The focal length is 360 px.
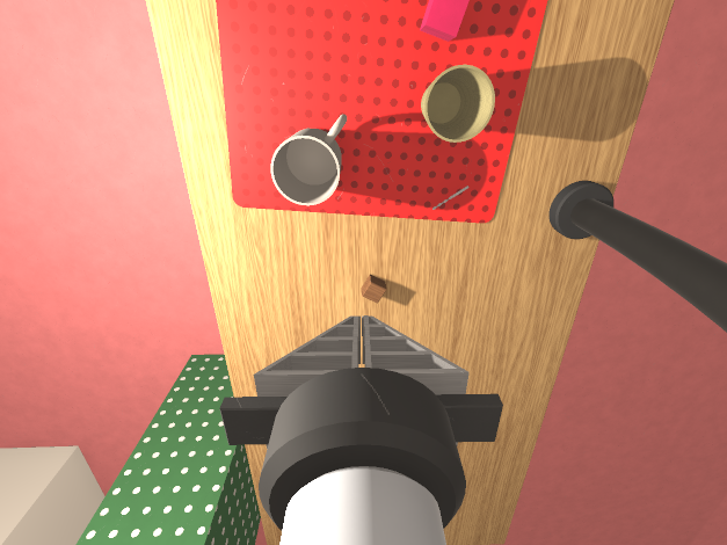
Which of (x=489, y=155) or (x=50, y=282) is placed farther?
(x=50, y=282)

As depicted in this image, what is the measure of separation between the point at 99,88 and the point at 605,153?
1.303 meters

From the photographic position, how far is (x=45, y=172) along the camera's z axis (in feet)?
3.755

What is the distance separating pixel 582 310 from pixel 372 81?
4.538ft

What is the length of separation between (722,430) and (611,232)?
221.9 centimetres

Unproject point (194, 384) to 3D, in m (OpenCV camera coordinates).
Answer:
(-0.635, 0.420, 1.334)

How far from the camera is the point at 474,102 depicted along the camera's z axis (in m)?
0.449

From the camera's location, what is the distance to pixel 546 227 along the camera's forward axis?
582 millimetres

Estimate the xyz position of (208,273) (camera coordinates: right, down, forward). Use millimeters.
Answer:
(-262, 1, 598)

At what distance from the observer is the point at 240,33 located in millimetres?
447

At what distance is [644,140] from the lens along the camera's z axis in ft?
3.817

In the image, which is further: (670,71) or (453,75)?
(670,71)

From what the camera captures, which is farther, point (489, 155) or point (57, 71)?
point (57, 71)

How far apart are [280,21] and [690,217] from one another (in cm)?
155.0

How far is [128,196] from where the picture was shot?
3.897 feet

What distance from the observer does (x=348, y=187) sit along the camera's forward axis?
539 mm

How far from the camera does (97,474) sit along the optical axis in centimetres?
180.7
